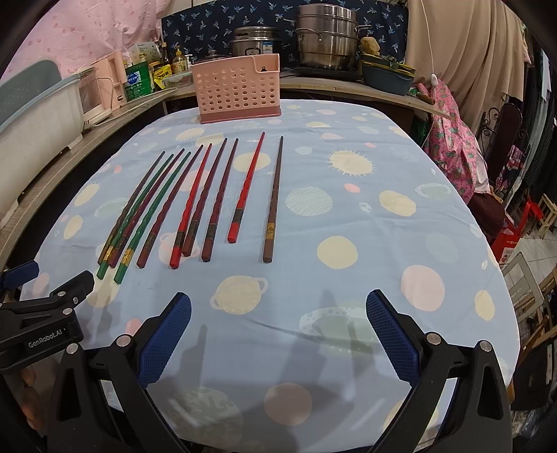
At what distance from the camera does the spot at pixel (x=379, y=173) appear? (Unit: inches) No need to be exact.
10 in.
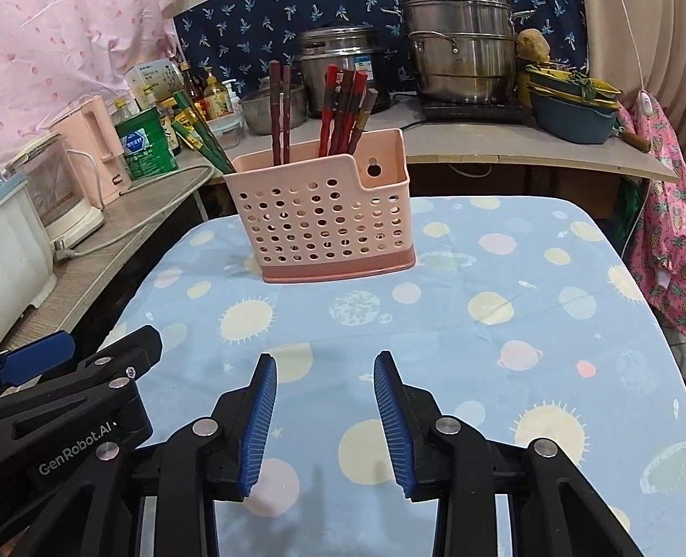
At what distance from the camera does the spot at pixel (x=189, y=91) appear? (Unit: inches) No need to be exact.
36 in.
